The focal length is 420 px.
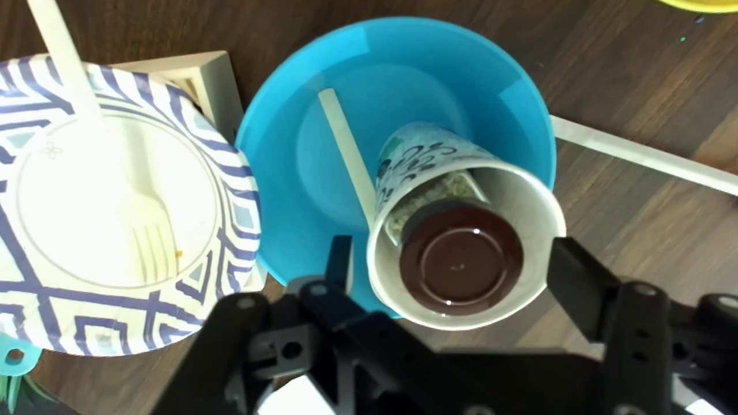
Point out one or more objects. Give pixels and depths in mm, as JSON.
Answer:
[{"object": "patterned paper cup", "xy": [426, 158], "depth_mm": 192}, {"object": "blue bowl", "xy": [323, 63], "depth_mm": 215}, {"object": "brown lid", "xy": [462, 262], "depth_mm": 149}]

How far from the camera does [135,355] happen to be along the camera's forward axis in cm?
34.9

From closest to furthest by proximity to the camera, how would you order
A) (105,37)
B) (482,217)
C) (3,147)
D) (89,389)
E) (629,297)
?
(629,297)
(482,217)
(3,147)
(105,37)
(89,389)

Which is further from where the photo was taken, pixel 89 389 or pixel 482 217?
pixel 89 389

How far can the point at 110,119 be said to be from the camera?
214 mm

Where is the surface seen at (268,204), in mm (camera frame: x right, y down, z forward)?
(-61, -3, 250)

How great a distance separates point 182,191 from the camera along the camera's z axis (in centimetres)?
23.5

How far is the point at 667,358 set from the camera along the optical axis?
8.6 centimetres

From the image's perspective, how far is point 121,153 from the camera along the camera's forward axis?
0.720 ft

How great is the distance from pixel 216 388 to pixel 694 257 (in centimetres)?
41.0

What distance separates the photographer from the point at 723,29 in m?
0.273

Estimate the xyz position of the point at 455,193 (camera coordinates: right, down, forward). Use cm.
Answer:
(3.3, -0.6, 16.9)

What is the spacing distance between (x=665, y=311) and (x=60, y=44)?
0.230m

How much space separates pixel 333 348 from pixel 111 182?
183 millimetres

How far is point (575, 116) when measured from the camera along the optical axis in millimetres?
290

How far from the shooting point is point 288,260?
0.256 m

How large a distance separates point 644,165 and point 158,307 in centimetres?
32.2

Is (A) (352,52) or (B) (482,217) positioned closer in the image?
(B) (482,217)
